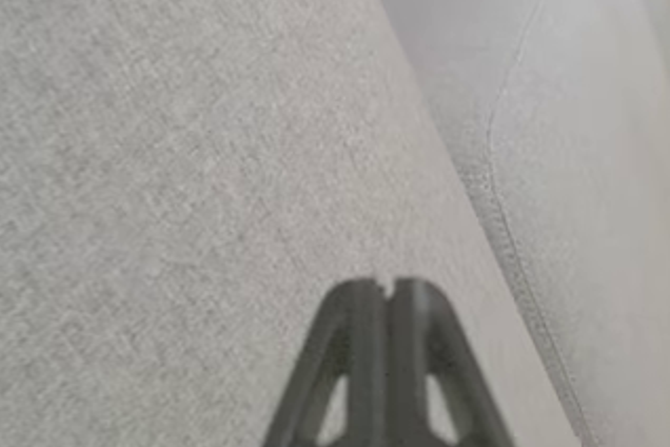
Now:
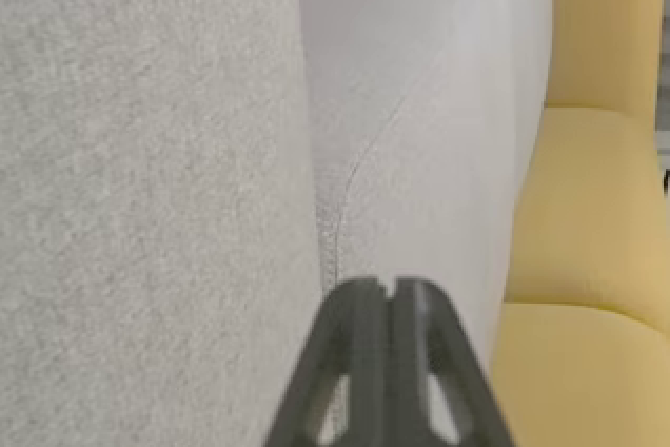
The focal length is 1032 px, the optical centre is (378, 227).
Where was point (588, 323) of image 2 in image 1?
out of view
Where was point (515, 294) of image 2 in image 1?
out of view
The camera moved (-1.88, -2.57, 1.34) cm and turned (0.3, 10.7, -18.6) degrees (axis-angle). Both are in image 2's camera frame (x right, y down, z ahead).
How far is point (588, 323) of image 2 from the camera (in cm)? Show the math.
In image 1: out of view, so can't triangulate
Depth by eye ≈ 168.9 cm
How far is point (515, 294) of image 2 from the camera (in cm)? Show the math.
In image 1: out of view, so can't triangulate
Depth by eye ≈ 180.2 cm
